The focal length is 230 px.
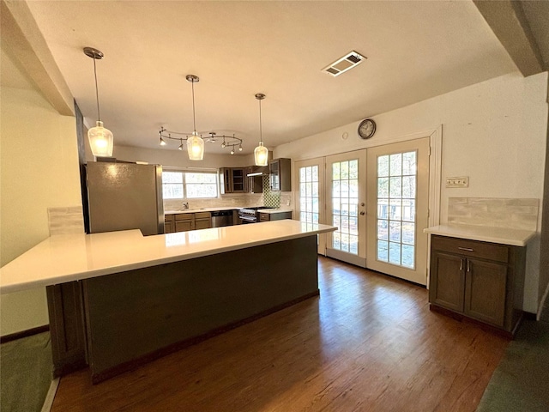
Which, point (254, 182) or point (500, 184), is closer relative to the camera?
point (500, 184)

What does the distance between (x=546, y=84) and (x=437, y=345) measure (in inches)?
96.8

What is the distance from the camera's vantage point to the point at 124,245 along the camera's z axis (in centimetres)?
177

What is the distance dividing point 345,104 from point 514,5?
161 cm

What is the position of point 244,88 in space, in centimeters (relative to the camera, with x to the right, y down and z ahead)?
(-30, -120, 233)

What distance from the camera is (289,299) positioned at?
2557 mm

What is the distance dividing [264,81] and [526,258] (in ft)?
9.78

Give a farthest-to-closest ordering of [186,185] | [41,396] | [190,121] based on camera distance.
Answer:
[186,185] → [190,121] → [41,396]

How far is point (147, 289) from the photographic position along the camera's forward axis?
5.74ft

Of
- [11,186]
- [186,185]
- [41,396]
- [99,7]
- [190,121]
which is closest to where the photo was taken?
[99,7]

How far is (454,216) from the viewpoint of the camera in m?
2.60

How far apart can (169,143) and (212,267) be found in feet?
11.9

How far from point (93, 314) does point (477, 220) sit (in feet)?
11.7

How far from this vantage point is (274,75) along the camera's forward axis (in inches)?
81.2

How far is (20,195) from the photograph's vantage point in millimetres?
2133

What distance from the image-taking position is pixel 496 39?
163 cm

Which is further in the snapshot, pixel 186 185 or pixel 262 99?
pixel 186 185

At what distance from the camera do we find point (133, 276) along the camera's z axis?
5.53 ft

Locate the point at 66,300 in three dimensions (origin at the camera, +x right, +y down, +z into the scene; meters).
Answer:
(-1.51, 0.69, 1.65)

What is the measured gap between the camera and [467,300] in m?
2.12

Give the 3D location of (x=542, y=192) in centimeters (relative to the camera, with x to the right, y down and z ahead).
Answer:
(241, -12, 205)

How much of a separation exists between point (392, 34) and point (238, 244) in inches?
72.1

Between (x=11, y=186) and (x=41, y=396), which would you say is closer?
(x=41, y=396)
